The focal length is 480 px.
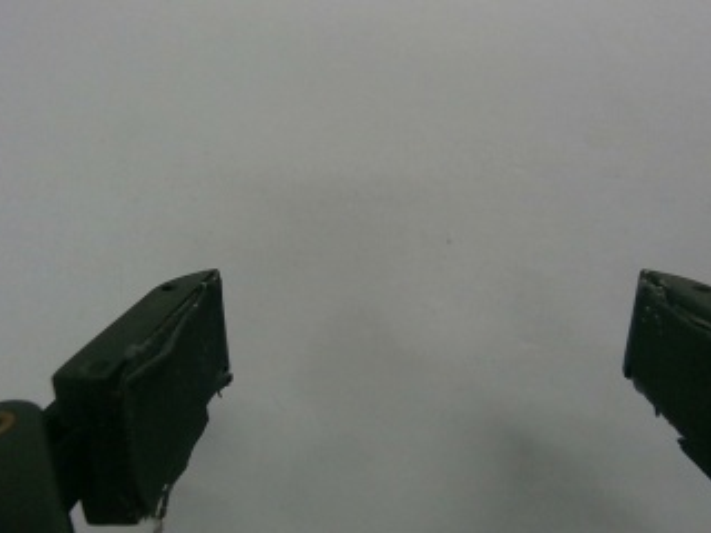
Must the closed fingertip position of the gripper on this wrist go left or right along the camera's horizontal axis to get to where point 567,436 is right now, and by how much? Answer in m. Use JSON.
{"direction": "right", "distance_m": 0.041}

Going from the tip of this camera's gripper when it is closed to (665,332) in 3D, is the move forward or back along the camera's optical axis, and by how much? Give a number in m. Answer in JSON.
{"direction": "back", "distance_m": 0.034}

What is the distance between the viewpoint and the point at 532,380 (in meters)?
0.13

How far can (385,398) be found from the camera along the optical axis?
0.13 metres

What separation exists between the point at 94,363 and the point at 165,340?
11 millimetres

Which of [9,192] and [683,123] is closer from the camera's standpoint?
[9,192]

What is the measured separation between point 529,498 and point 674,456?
42 mm

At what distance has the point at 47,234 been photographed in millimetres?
156

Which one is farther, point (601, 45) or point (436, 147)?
point (601, 45)

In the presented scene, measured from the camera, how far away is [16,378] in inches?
5.16

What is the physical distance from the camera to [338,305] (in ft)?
0.47

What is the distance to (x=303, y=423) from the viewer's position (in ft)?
0.41

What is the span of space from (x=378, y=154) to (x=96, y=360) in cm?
13.0

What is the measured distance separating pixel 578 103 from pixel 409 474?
0.16 meters

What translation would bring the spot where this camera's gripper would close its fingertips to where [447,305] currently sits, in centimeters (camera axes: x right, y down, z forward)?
(1.2, 0.5, 3.3)

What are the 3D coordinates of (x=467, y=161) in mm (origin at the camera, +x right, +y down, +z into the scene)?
(42, -39, 176)

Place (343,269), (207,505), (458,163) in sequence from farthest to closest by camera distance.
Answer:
(458,163) > (343,269) > (207,505)

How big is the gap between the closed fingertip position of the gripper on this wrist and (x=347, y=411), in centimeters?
3.9

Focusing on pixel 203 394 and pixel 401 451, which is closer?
pixel 203 394

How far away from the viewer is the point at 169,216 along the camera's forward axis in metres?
0.16

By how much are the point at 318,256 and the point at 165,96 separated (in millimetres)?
97

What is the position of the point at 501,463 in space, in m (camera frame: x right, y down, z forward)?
(0.037, 0.050, 0.121)

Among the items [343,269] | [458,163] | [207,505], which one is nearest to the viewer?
[207,505]

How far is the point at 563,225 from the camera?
161 millimetres

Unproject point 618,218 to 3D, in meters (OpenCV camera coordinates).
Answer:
(0.092, -0.017, 0.163)

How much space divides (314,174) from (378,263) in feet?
0.14

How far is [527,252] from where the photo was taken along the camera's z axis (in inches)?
6.11
